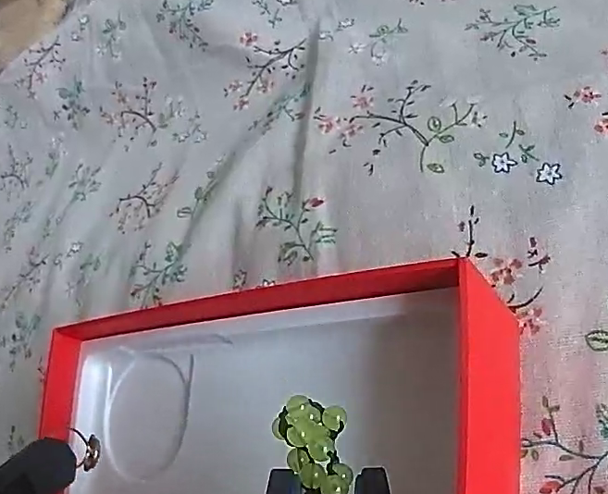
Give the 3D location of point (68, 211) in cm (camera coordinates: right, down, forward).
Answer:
(-16.6, -3.0, 37.9)

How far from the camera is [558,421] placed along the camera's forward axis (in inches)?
6.24

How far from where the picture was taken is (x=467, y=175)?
0.686 ft

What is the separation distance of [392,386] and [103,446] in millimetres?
136

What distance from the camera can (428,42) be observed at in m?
0.268

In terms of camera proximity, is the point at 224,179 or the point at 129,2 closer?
the point at 224,179

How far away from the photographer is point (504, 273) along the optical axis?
186 millimetres

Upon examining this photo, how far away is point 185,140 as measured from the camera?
1.152 feet

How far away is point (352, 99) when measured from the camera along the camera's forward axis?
10.62 inches

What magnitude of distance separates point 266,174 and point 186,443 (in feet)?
0.445

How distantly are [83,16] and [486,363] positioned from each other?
1.321 feet

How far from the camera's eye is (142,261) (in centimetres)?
29.5

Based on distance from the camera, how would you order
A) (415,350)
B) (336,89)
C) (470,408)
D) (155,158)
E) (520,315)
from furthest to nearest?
(155,158)
(336,89)
(520,315)
(415,350)
(470,408)

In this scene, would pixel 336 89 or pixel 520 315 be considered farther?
pixel 336 89

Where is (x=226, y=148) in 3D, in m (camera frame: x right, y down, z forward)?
(-0.044, -0.056, 0.317)

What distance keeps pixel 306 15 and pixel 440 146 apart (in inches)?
6.16

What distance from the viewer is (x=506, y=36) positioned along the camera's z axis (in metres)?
0.244

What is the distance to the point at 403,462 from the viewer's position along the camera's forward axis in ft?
0.457

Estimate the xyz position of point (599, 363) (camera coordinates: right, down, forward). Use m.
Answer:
(0.092, 0.034, 0.158)

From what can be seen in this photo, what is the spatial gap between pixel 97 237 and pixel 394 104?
201 mm

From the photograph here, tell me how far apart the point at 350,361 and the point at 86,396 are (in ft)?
0.425

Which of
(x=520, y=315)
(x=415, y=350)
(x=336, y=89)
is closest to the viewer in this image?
(x=415, y=350)

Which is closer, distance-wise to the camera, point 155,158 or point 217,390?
point 217,390
